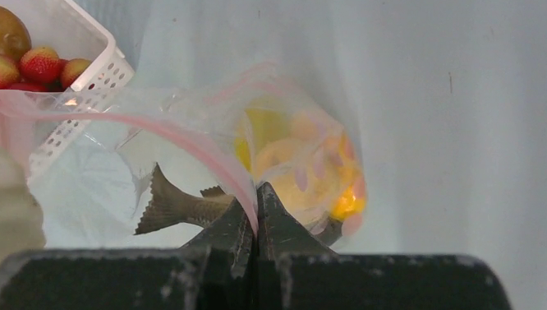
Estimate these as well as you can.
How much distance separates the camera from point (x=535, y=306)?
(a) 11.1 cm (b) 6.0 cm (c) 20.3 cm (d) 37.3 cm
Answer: (d)
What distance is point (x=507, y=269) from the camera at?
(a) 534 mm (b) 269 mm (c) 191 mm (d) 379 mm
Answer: (d)
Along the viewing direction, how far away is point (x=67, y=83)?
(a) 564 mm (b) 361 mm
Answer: (b)
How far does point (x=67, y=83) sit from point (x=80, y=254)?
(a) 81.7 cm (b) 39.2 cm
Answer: (b)
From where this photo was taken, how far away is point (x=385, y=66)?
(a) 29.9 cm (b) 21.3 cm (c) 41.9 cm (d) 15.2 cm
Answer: (c)
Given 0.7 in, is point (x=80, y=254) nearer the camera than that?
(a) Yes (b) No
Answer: (b)
